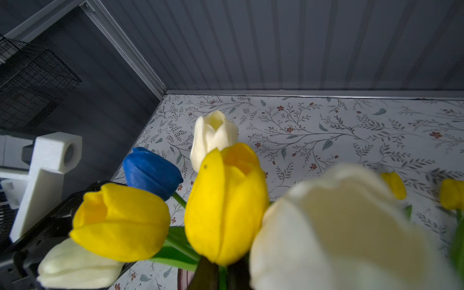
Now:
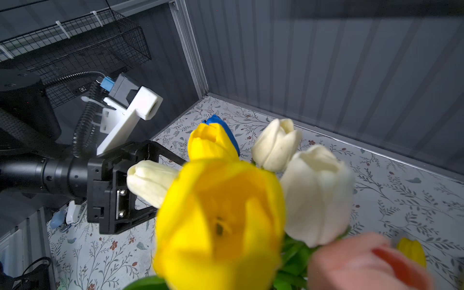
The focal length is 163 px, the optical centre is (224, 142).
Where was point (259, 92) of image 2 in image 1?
[215, 73]
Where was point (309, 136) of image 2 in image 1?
[277, 102]
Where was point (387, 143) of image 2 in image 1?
[348, 83]
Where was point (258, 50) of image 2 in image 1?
[198, 29]
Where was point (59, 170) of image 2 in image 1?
out of view
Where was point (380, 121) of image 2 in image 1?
[337, 64]
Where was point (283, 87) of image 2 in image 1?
[236, 61]
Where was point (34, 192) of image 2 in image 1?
moved
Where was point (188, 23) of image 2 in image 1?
[113, 23]
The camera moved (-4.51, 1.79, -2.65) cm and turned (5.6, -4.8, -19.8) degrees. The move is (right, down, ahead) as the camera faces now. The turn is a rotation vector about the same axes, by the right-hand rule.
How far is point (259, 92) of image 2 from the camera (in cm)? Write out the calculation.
Same point in image 1: (215, 73)
Lens distortion: small, but non-square pixels can throw off triangulation
Depth ≈ 59.8 cm
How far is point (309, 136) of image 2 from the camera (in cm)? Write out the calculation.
Same point in image 1: (277, 102)
Lens distortion: small
Corrected for the turn = (277, 102) rotated by (-5.6, 4.8, 19.8) degrees = (300, 140)
Parallax in x = 300 − 309 = -9 px, too small to triangulate
Depth ≈ 49.0 cm
